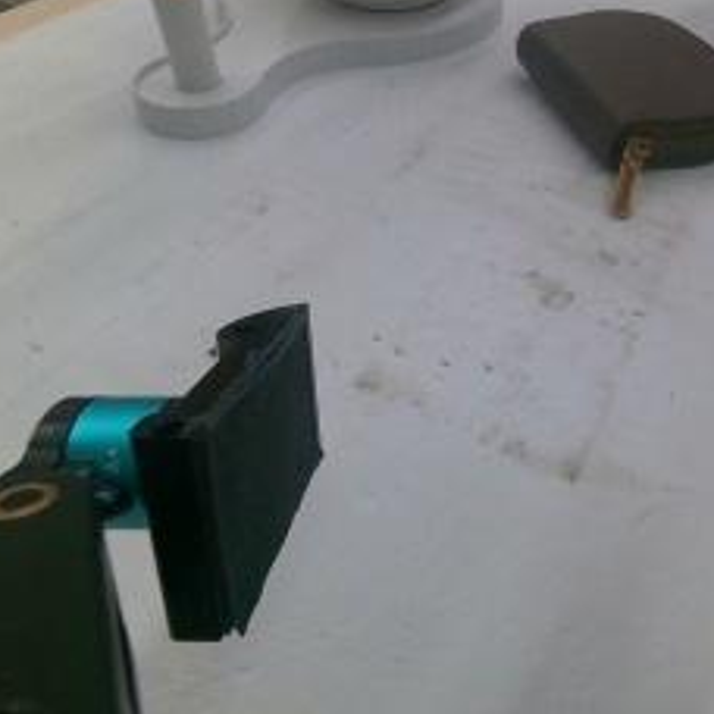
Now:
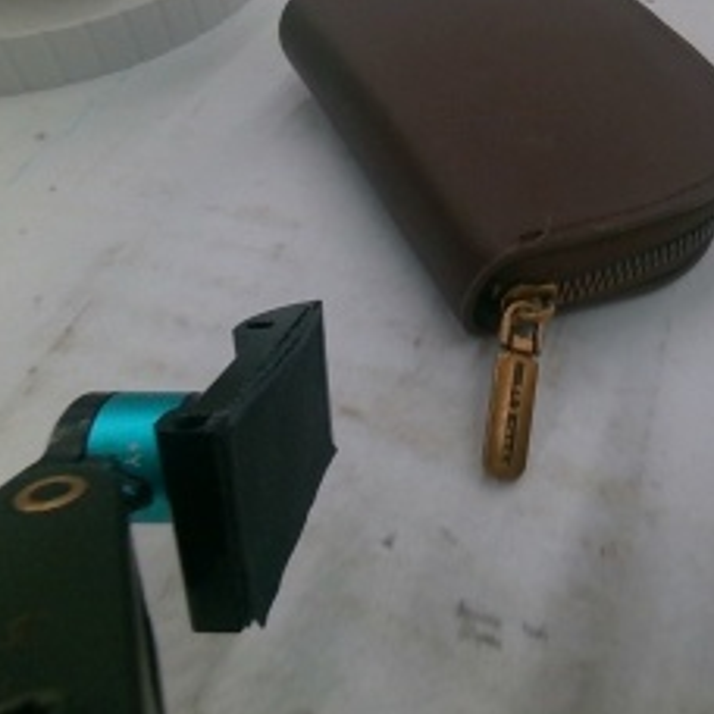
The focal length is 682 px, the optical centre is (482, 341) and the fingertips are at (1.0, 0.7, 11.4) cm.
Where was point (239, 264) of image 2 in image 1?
[494, 137]
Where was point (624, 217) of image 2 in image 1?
[685, 114]
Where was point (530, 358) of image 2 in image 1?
[635, 173]
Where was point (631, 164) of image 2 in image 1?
[690, 96]
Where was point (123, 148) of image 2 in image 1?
[432, 90]
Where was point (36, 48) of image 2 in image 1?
[391, 44]
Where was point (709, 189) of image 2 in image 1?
out of view
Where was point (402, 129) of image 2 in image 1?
[581, 76]
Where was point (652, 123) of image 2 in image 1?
[702, 82]
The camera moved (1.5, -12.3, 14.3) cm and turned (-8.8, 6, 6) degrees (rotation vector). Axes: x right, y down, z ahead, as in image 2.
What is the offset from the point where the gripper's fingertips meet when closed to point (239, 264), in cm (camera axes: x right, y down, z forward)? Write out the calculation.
Same point in image 1: (494, 137)
Lens distortion: small
Without the rotation = (494, 137) rotated by (8.8, -6, -6) degrees = (392, 19)
Parallax in y = 19 - 264 = -245 px
Pixels from centre = 19 - 341 = -322 px
Depth = (focal length * move down - pixels from centre * move ahead) / parallax = (682 * (-12.3) - (-322) * 14.3) / (-245) = (-8388.6 - (-4604.6)) / (-245) = -3784 / (-245) = 15.4 cm
Right of the camera = (x - centre x) * depth / focal length = (239 - 482) * 15.4 / 682 = -5.5 cm
Down from the camera = (y - centre y) * depth / focal length = (264 - 341) * 15.4 / 682 = -1.7 cm
From the fingertips = (right, down, depth) - fingertips = (-5.5, -1.7, 15.4) - (1.0, 0.7, 11.4) = (-6.5, -2.4, 4.0) cm
Would the fingertips close on that exact spot? no
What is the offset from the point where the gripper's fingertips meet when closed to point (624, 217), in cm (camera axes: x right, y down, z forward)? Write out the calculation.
Same point in image 1: (685, 114)
Lens distortion: small
Without the rotation = (685, 114) rotated by (8.8, -6, -6) degrees = (589, -20)
Parallax in y = -20 - 217 = -237 px
Pixels from centre = -20 - 341 = -361 px
Depth = (focal length * move down - pixels from centre * move ahead) / parallax = (682 * (-12.3) - (-361) * 14.3) / (-237) = (-8388.6 - (-5162.3)) / (-237) = -3226.3 / (-237) = 13.6 cm
Right of the camera = (x - centre x) * depth / focal length = (624 - 482) * 13.6 / 682 = 2.8 cm
Down from the camera = (y - centre y) * depth / focal length = (217 - 341) * 13.6 / 682 = -2.5 cm
From the fingertips = (right, down, depth) - fingertips = (2.8, -2.5, 13.6) - (1.0, 0.7, 11.4) = (1.8, -3.2, 2.2) cm
Would the fingertips close on that exact spot? no
